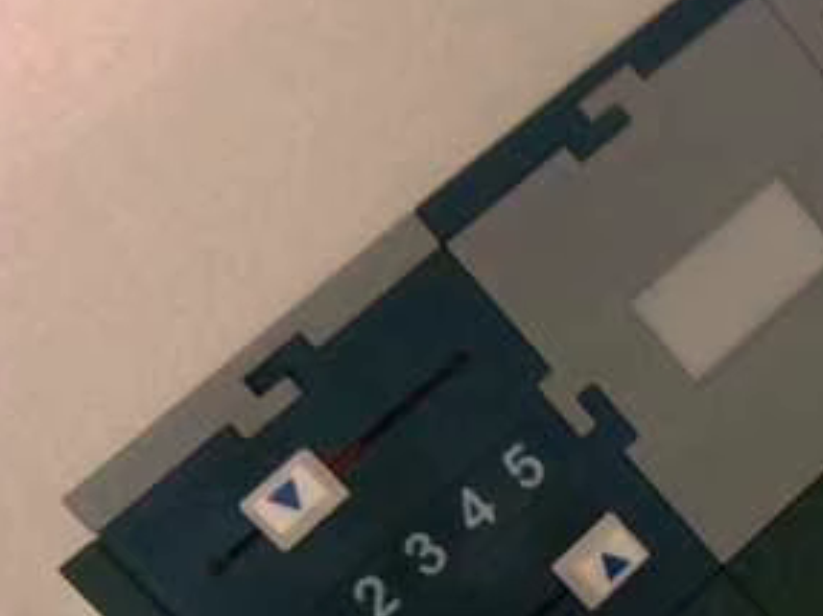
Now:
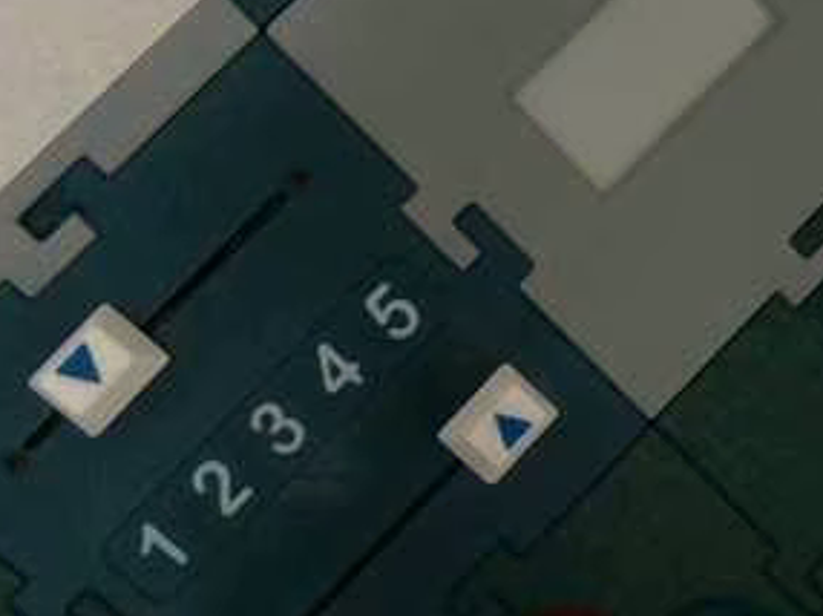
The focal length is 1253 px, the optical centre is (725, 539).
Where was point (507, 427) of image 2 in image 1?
[610, 563]
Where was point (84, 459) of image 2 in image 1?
[272, 568]
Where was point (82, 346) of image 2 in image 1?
[289, 480]
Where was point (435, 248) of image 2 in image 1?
[561, 419]
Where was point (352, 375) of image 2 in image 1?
[488, 514]
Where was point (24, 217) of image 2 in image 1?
[249, 377]
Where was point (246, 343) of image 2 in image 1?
[406, 485]
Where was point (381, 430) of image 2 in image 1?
[506, 560]
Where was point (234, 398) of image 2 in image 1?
[394, 527]
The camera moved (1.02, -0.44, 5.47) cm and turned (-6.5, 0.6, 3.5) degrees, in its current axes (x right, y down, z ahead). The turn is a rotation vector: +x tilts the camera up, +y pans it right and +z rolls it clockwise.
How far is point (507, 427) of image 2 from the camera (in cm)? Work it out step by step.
Same point in image 1: (610, 563)
Lens distortion: small
With the camera's turn undone = (610, 563) rotated by (6.5, -0.6, -3.5) degrees = (594, 428)
Parallax in x = 594 - 507 = 87 px
Pixels from centre = 594 - 725 = -131 px
Depth = (focal length * move right - pixels from centre * move ahead) / parallax = (1253 * 1.02 - (-131) * 5.47) / 87 = (1278.06 - (-716.57)) / 87 = 1994.63 / 87 = 22.9 cm
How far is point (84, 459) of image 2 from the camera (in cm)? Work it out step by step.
Same point in image 1: (272, 568)
Lens distortion: small
With the camera's turn undone = (272, 568) rotated by (6.5, -0.6, -3.5) degrees = (254, 454)
Parallax in x = 254 - 84 = 170 px
Pixels from centre = 254 - 725 = -471 px
Depth = (focal length * move right - pixels from centre * move ahead) / parallax = (1253 * 1.02 - (-471) * 5.47) / 170 = (1278.06 - (-2576.37)) / 170 = 3854.43 / 170 = 22.7 cm
